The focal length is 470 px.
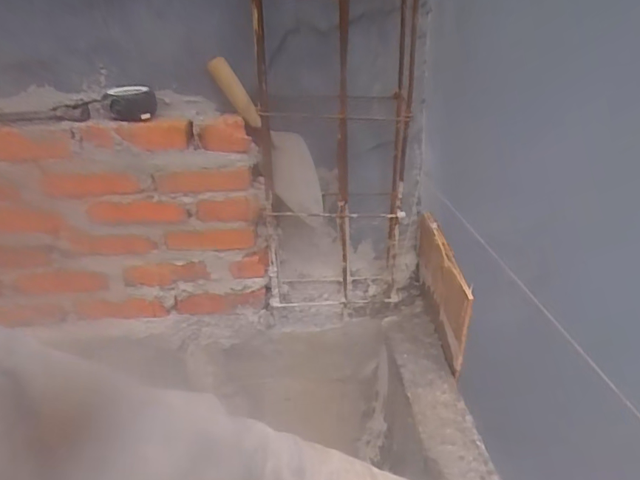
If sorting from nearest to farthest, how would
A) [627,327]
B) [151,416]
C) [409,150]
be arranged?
[151,416] → [409,150] → [627,327]

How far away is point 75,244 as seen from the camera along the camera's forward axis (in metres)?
0.732

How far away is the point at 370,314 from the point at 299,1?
0.536 m

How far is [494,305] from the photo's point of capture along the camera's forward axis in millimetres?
1032

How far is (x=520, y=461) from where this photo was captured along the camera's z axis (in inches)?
47.71

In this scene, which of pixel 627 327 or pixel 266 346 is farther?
pixel 627 327

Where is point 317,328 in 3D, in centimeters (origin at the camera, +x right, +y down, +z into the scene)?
(-0.5, 16.3, 86.3)

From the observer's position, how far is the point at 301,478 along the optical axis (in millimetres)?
346

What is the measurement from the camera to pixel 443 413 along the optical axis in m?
0.659

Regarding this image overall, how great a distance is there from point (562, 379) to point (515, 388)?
10.6 centimetres

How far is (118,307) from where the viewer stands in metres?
0.793

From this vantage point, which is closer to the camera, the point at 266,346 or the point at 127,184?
the point at 127,184

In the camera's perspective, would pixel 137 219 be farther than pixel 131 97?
Yes

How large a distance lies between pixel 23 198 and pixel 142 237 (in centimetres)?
17.0

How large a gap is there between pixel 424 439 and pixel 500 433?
68.6 centimetres

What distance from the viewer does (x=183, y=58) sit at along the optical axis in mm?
645

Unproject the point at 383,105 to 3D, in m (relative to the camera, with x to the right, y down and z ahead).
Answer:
(0.099, -0.209, 0.738)

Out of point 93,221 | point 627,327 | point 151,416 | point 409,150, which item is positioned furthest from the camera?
point 627,327

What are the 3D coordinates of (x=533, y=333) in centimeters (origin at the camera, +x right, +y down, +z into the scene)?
(47.7, 20.8, 105.4)

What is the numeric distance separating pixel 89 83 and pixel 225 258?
327 millimetres

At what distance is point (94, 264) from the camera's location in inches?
29.64

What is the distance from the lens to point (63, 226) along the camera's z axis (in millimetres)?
714

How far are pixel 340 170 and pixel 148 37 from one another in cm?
34.2
